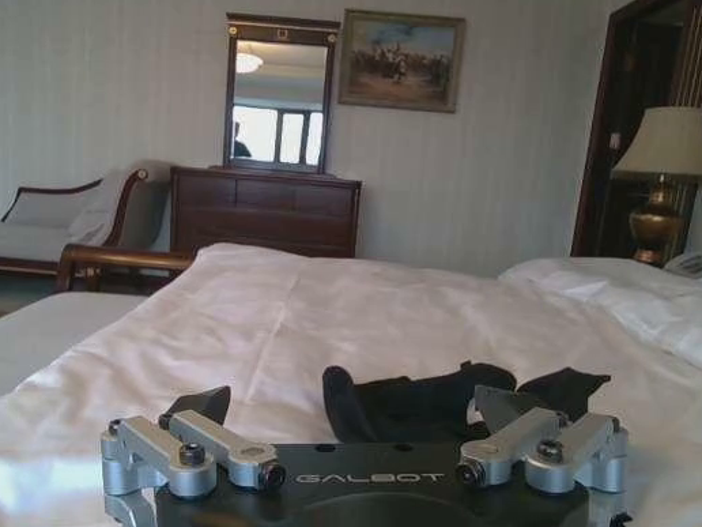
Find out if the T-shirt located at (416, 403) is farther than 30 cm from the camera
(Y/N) Y
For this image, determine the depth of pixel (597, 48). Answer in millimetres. ~3706 mm
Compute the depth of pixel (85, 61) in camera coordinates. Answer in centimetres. ~354.5 cm
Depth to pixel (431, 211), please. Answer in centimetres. ~382.4 cm
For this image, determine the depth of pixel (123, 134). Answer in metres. ~3.631 m
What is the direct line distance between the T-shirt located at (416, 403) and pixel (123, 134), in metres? ~3.594 m
